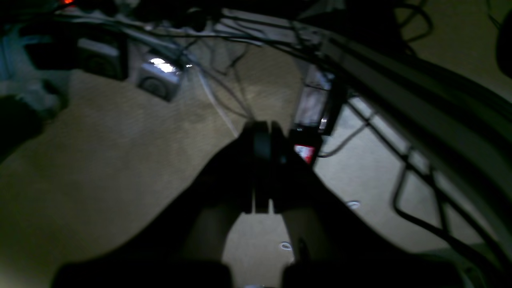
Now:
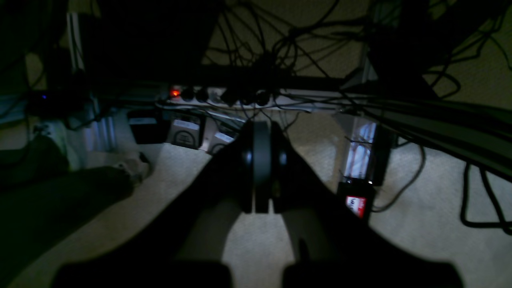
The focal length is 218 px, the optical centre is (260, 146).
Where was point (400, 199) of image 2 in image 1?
[347, 145]
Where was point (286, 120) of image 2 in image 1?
[233, 52]
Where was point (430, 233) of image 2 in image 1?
[366, 175]
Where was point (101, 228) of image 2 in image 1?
[23, 166]
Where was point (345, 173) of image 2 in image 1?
[295, 120]
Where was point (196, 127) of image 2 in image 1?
[113, 52]
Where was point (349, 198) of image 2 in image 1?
[297, 146]
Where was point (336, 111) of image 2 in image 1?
[292, 48]
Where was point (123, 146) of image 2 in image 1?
[18, 71]
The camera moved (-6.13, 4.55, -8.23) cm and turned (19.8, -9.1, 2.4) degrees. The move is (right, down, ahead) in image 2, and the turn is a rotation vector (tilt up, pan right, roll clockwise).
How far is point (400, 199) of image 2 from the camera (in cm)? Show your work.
Same point in image 1: (347, 145)
Lens distortion: small
Corrected for the turn = (347, 145) rotated by (-19.8, 9.1, -2.4) degrees = (399, 222)
Parallax in y = 222 − 199 = 23 px
Pixels from centre = 222 − 146 = 76 px
Depth = (focal length × move down − pixels from centre × move ahead) ÷ parallax = (218 × 4.55 − 76 × (-8.23)) ÷ 23 = (991.9 − (-625.48)) ÷ 23 = 1617.38 ÷ 23 = 70.3 cm
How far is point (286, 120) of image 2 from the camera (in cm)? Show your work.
Same point in image 1: (233, 52)
Lens distortion: small
Corrected for the turn = (233, 52) rotated by (-19.8, 9.1, -2.4) degrees = (267, 133)
Parallax in x = 267 − 286 = -19 px
Pixels from centre = 267 − 260 = 7 px
Depth = (focal length × move right − pixels from centre × move ahead) ÷ parallax = (218 × (-6.13) − 7 × (-8.23)) ÷ (-19) = (-1336.34 − (-57.61)) ÷ (-19) = -1278.73 ÷ (-19) = 67.3 cm
